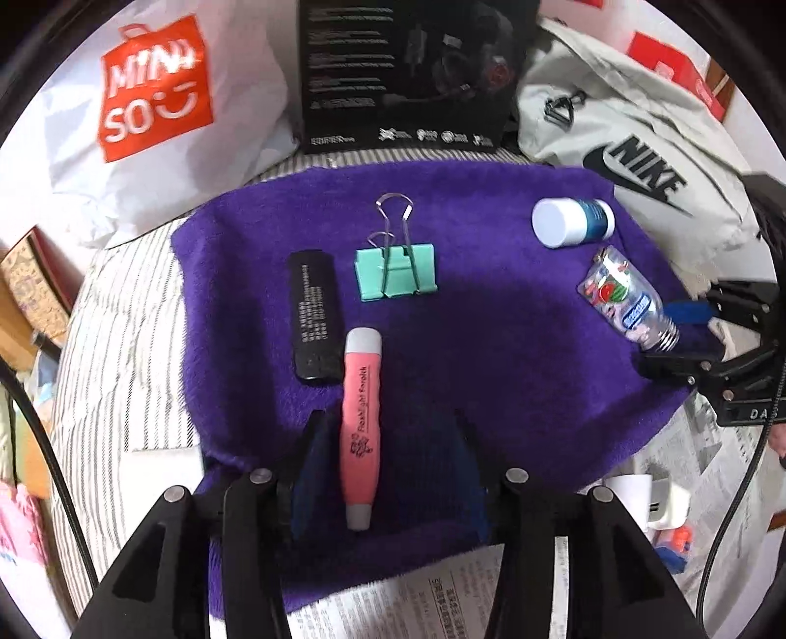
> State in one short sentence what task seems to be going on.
A gripper at the right seems to be picking up or placing the clear decorated bottle on the cloth.
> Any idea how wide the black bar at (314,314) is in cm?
2.5
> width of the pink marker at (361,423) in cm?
1.6
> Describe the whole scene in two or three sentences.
A purple cloth is spread over a striped fabric and printed paper, with a pink tube, a black rectangular object, a green binder clip, a small white container and a clear decorated bottle on it. A Miniso bag, a black box and a Nike bag stand behind the cloth. Black gripper fingers reach in from the bottom, and another black gripper is at the right by the clear bottle.
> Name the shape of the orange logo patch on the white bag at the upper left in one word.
Square
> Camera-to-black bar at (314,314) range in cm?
14.2
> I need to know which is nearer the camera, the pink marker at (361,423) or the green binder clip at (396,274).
pink marker
